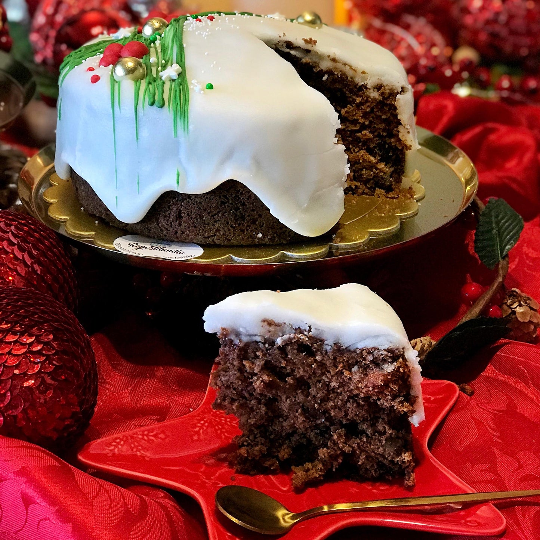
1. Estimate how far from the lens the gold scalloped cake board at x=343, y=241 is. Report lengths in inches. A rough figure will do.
Close to 18 in.
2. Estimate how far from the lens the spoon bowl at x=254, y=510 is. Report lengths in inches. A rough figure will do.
Close to 14 in.
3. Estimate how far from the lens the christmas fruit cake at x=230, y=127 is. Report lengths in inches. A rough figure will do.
Close to 17 in.
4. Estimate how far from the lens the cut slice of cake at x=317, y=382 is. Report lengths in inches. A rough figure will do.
Close to 15 in.
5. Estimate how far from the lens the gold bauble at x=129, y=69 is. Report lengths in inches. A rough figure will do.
Close to 18 in.
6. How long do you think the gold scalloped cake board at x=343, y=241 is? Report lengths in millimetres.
Roughly 183 mm.
